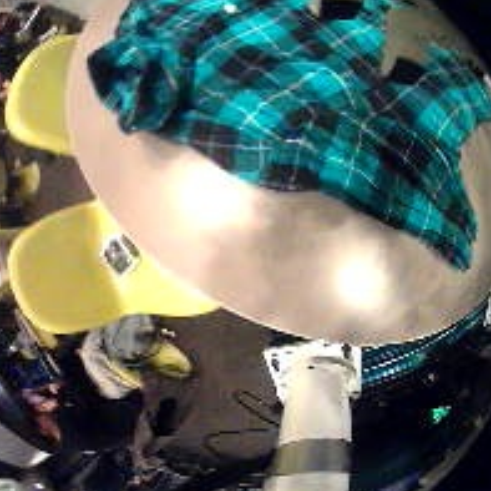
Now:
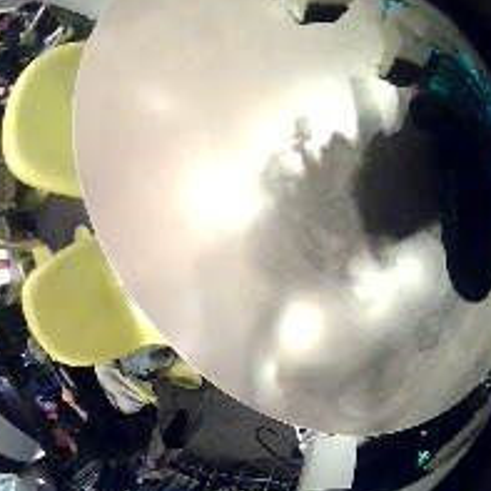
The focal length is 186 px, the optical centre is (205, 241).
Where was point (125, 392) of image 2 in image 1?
[111, 377]
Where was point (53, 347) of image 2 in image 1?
[36, 311]
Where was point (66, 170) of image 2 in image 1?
[62, 132]
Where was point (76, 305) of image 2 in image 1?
[60, 270]
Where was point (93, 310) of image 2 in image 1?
[77, 276]
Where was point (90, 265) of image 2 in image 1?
[77, 232]
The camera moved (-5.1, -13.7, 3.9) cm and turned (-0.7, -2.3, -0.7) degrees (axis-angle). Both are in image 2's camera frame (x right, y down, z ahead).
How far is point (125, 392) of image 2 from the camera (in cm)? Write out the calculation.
Match in image 1: (111, 377)
Lens distortion: too large to triangulate
Estimated depth ≈ 91.9 cm
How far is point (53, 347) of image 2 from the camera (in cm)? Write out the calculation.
Match in image 1: (36, 311)
Lens distortion: too large to triangulate
Estimated depth ≈ 46.3 cm
